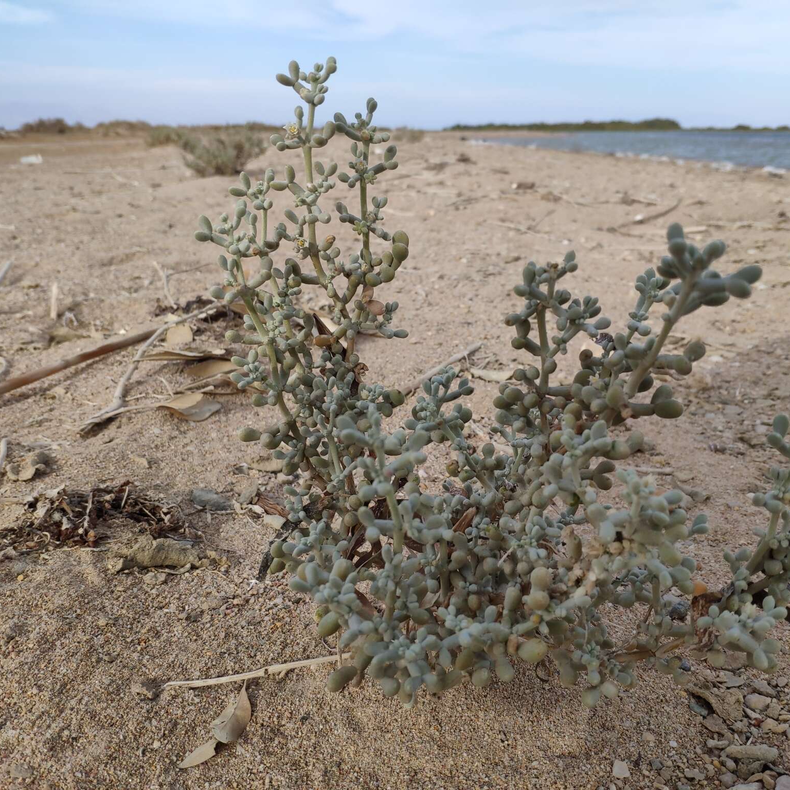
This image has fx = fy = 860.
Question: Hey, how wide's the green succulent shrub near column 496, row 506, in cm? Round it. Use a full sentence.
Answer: The span of the green succulent shrub near column 496, row 506 from edge to edge is 29cm.

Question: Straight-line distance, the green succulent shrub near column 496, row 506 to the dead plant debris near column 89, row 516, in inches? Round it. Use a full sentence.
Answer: The dead plant debris near column 89, row 516 lies at a distance from the green succulent shrub near column 496, row 506 of about 8in.

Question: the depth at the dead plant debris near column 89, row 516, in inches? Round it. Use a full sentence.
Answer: Looking through the camera, the dead plant debris near column 89, row 516 is about 17in away.

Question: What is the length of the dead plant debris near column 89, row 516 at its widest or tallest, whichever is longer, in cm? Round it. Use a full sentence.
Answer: Lengthwise, the dead plant debris near column 89, row 516 comes in at around 9cm.

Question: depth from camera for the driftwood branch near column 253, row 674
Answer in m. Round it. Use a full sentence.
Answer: Measured from the camera, the driftwood branch near column 253, row 674 is 0.38m away.

